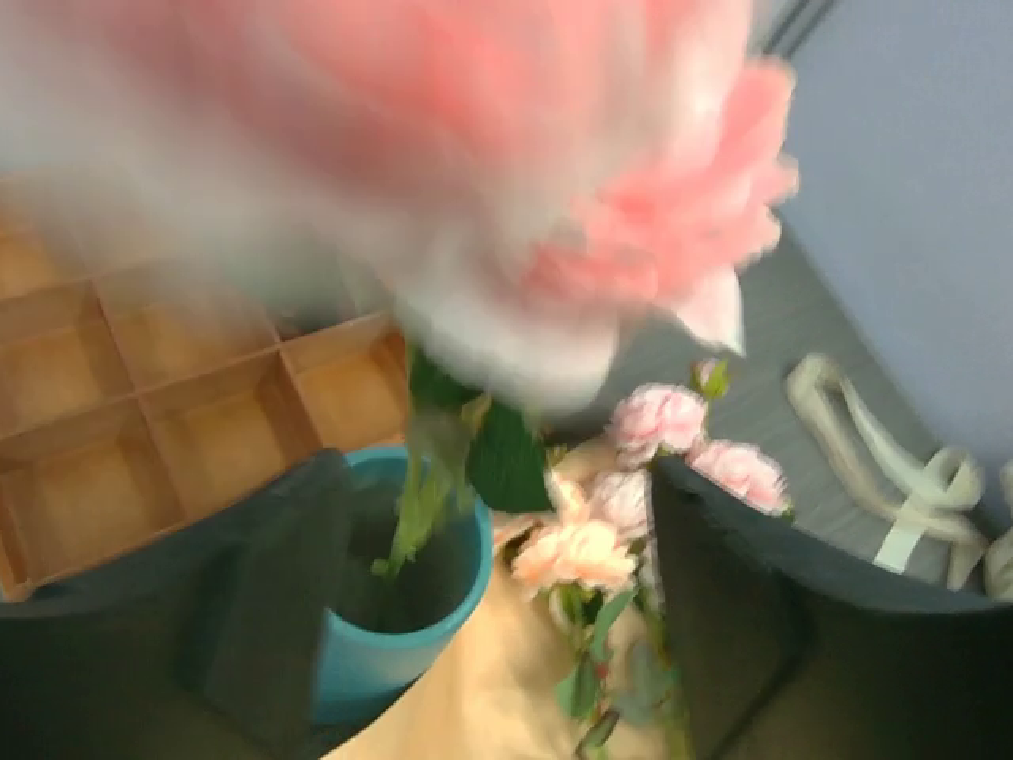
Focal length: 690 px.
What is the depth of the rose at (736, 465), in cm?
45.6
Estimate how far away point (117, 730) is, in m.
0.063
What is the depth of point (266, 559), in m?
0.098
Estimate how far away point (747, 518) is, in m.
0.103
